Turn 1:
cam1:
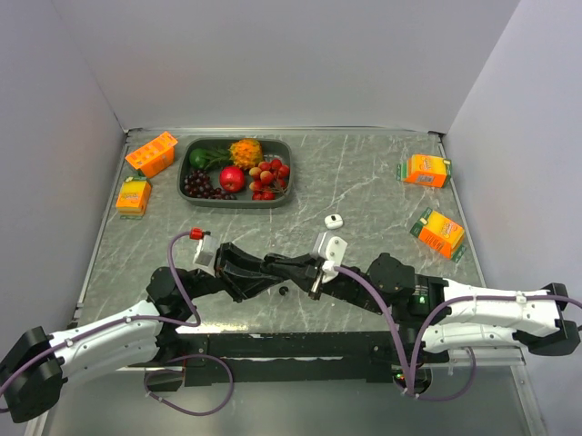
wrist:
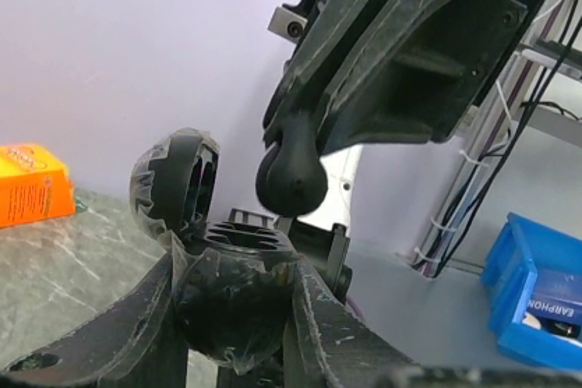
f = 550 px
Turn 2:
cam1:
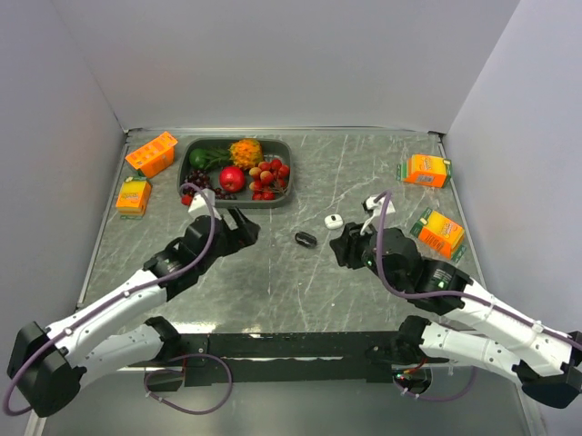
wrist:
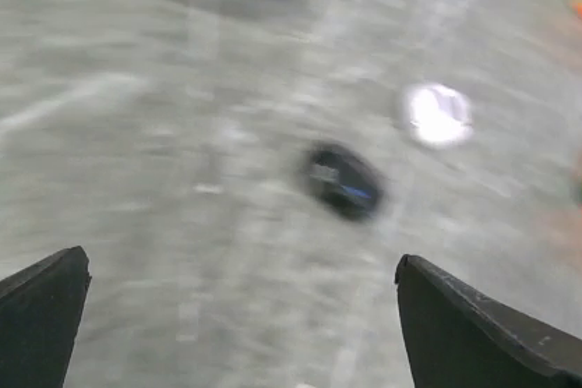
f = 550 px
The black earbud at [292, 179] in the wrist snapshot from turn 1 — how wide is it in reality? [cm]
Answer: Around 1.4 cm across.
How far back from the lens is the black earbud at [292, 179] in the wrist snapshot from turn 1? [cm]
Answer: Maybe 11.4 cm.
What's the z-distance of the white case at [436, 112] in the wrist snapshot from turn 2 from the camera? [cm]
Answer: Roughly 40.3 cm.
